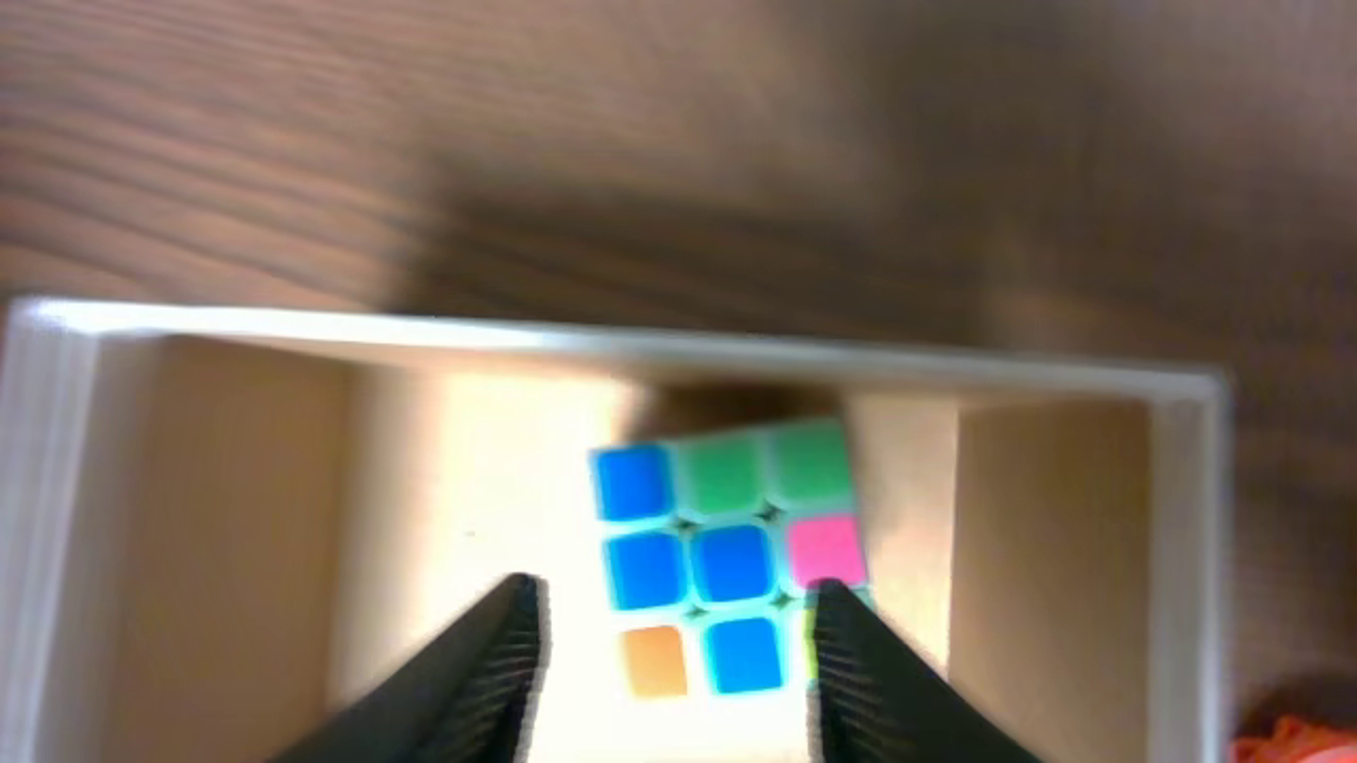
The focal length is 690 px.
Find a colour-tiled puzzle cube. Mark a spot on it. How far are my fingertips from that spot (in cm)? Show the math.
Where the fingertips would meet: at (670, 631), depth ≈ 9.5 cm
Colour-tiled puzzle cube: at (728, 507), depth ≈ 14.4 cm
Ahead = object depth − fingertip depth = 14.4 − 9.5 = 4.9 cm
Right of the fingertips ≈ 1.2 cm
Down from the fingertips ≈ -0.8 cm
Distance = √(ahead² + right² + down²) = √(4.9² + 1.2² + (-0.8)²) = 5.1 cm
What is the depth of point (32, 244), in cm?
22.0
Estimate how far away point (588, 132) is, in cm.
21.4
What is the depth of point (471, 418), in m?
0.21
